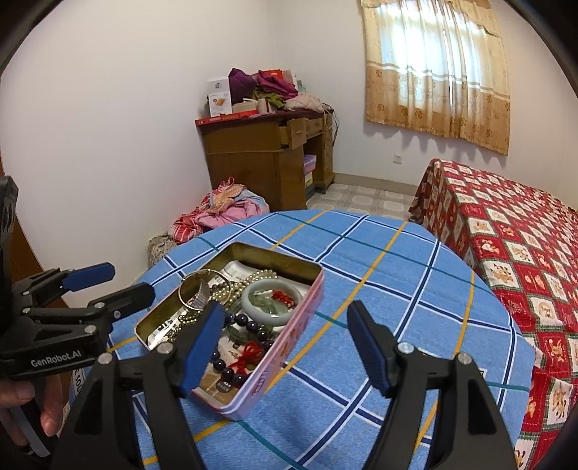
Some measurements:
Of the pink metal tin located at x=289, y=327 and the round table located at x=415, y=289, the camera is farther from the round table.
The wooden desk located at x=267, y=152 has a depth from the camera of 45 in.
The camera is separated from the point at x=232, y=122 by 44 in.
